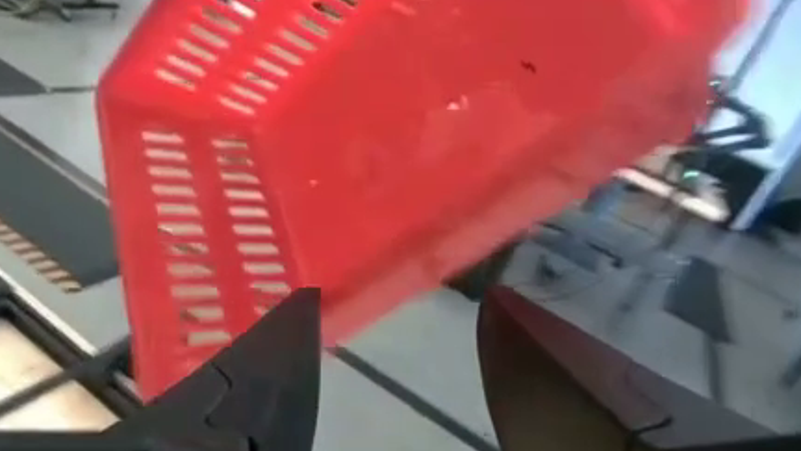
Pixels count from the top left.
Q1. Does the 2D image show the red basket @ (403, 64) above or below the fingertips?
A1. Above.

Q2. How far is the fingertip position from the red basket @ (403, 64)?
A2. About 118 millimeters.

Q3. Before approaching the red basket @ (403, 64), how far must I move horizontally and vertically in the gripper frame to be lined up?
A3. Right by 8 millimeters; up by 29 millimeters.

